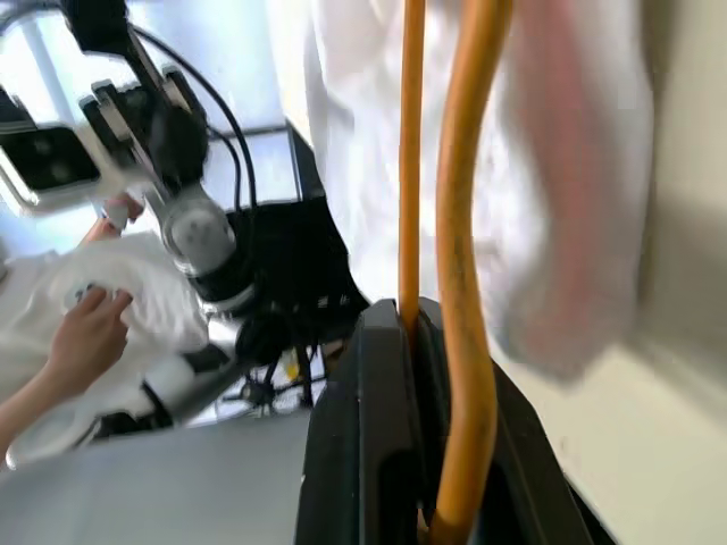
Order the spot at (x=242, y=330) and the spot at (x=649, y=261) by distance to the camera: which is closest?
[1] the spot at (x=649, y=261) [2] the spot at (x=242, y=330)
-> 1
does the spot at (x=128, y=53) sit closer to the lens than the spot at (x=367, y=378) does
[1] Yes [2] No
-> 2
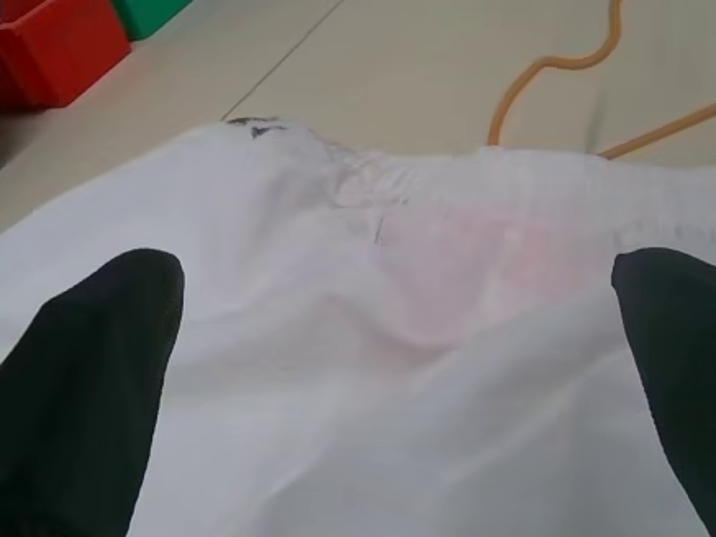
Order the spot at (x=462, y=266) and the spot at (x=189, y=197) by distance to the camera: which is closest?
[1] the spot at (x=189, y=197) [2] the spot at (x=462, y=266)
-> 2
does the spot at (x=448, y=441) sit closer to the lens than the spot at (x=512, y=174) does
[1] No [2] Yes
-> 2
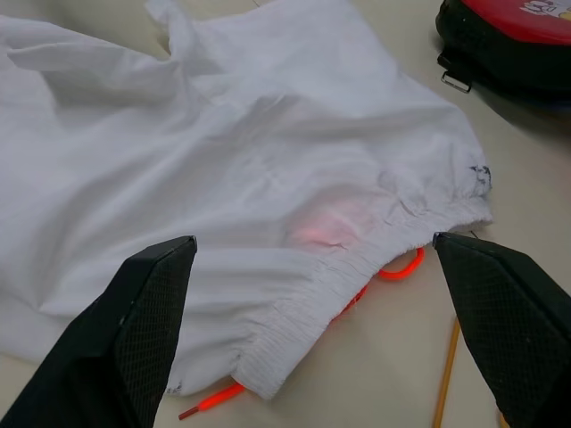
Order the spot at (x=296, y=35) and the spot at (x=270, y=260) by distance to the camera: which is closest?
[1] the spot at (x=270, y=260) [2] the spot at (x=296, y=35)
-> 1
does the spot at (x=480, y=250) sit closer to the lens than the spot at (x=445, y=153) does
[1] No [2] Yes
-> 2
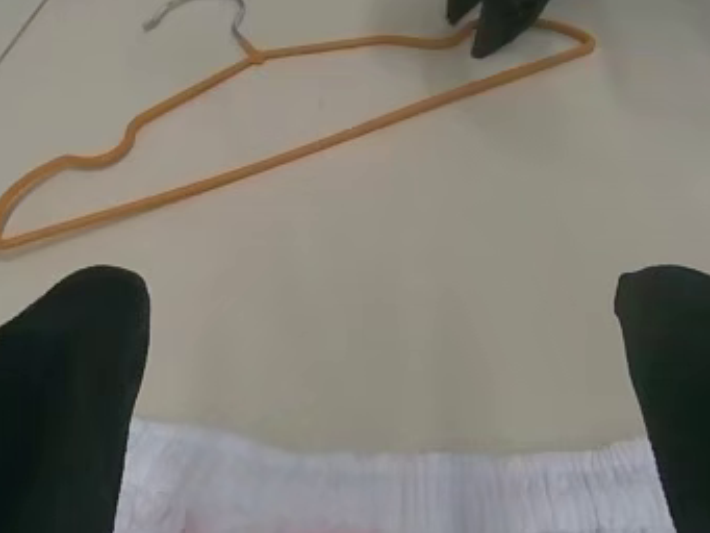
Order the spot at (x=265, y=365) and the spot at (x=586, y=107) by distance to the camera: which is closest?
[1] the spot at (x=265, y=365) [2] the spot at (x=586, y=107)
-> 1
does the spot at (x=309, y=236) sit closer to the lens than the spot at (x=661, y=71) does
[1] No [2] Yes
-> 2
